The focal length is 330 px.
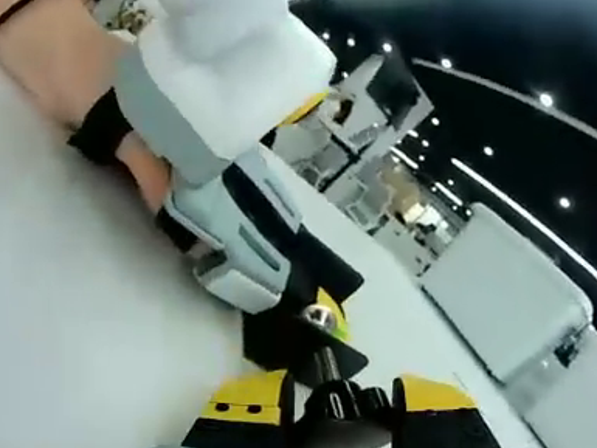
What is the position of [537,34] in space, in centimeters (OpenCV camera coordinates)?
(209.1, -175.0, 200.4)

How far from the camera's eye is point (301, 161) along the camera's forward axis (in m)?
2.345

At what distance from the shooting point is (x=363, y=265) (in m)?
0.481

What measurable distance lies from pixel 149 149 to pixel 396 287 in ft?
1.681

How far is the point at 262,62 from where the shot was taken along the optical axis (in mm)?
97

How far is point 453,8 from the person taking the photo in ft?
8.902

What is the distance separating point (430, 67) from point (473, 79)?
0.949 metres

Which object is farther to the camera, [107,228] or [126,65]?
[107,228]

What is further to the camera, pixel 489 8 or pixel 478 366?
pixel 489 8

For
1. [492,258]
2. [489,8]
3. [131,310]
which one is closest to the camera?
[131,310]

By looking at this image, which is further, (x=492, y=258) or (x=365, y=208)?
(x=365, y=208)

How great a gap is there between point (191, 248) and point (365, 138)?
7.008 ft

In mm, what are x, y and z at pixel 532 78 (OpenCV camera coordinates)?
(2372, -1541, 2506)

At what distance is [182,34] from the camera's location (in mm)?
85

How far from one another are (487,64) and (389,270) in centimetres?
365.9

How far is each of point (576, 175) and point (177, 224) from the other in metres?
4.496

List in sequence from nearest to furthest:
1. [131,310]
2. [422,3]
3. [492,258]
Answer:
[131,310]
[492,258]
[422,3]

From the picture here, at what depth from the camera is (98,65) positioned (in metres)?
0.116

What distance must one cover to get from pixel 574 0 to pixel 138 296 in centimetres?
296.1

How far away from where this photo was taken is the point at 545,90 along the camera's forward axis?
8.060 ft

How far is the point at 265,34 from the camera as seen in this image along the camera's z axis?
0.090m

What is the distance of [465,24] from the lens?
9.042 ft

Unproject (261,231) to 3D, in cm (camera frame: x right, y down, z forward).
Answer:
(-1.9, 0.4, 16.6)
